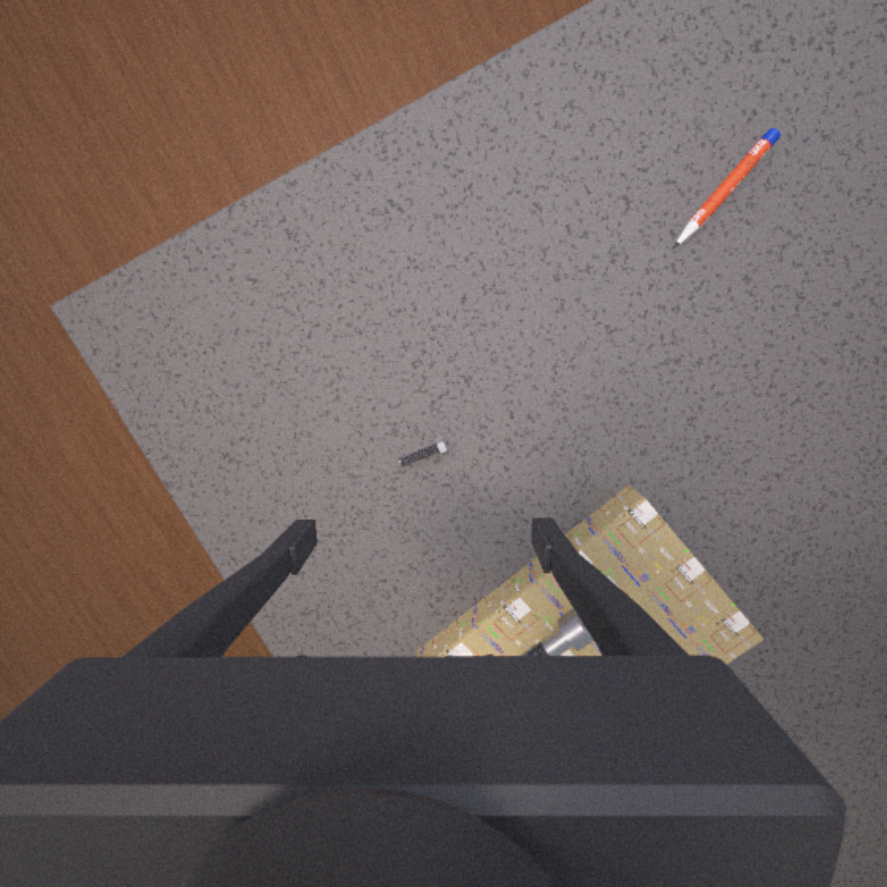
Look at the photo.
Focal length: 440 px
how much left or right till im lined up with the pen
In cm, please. Right by 19.1 centimetres.
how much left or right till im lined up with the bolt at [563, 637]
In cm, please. Right by 9.2 centimetres.
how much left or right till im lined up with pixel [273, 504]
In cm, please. Left by 12.7 centimetres.
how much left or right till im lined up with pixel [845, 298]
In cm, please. Right by 28.4 centimetres.
